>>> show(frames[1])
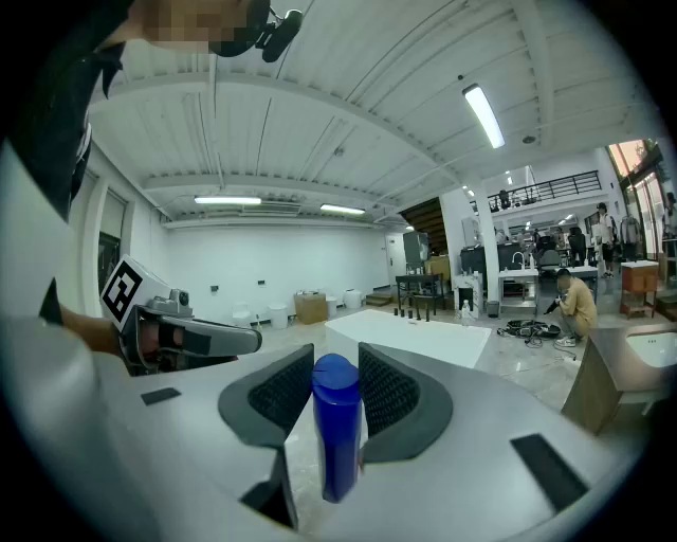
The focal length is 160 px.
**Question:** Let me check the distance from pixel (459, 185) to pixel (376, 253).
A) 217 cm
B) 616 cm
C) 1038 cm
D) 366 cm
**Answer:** D) 366 cm

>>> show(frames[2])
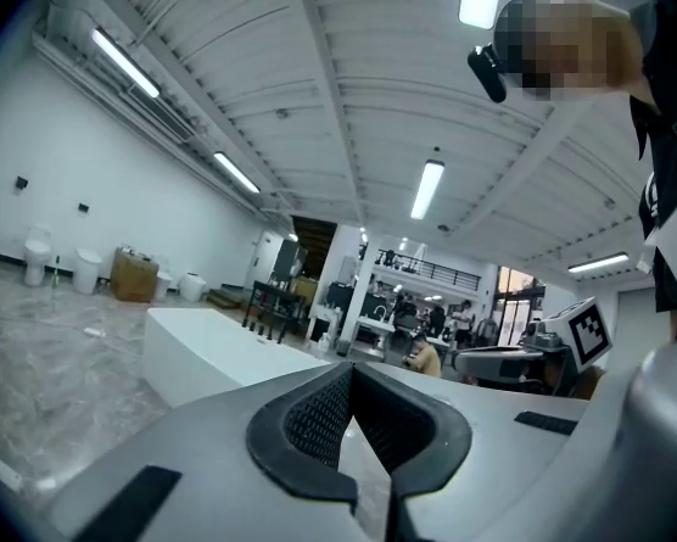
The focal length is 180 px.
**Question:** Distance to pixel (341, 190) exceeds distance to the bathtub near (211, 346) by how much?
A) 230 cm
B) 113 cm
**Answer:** A) 230 cm

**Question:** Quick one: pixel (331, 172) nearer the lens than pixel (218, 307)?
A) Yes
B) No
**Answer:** A) Yes

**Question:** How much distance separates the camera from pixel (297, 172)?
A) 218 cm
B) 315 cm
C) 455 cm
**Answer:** B) 315 cm

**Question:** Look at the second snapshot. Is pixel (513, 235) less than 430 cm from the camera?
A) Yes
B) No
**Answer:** A) Yes

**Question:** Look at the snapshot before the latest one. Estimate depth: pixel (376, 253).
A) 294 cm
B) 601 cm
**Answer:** B) 601 cm

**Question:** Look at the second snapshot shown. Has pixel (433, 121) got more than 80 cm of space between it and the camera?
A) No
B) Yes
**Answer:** B) Yes

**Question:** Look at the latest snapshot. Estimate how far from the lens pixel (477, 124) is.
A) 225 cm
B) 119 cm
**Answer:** B) 119 cm

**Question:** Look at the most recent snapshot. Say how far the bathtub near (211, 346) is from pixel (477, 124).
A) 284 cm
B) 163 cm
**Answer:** A) 284 cm

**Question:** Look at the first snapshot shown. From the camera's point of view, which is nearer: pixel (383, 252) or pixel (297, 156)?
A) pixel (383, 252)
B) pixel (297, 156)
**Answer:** B) pixel (297, 156)

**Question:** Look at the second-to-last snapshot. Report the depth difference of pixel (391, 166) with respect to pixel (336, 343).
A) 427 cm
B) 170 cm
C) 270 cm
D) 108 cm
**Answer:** D) 108 cm

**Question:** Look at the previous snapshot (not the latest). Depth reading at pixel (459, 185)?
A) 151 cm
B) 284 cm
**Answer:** B) 284 cm

